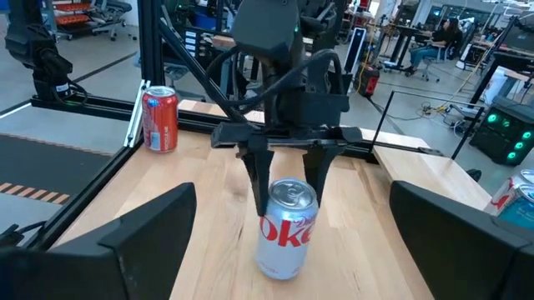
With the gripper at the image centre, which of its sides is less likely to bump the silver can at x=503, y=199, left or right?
left
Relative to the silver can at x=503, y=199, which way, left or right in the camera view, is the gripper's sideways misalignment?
left
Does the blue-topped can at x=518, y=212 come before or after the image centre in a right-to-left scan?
before
